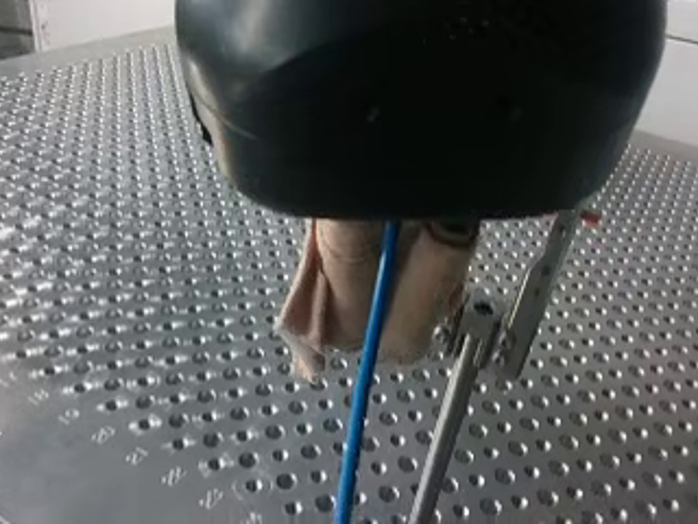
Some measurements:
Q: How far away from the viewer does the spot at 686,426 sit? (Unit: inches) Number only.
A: 13.6
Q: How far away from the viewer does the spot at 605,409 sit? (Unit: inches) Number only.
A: 13.7
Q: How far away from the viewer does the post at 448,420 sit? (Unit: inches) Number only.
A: 8.6
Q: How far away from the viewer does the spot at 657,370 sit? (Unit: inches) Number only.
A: 15.1
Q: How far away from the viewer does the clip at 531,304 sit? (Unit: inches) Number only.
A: 7.3
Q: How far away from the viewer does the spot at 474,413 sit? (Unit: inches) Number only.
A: 13.1
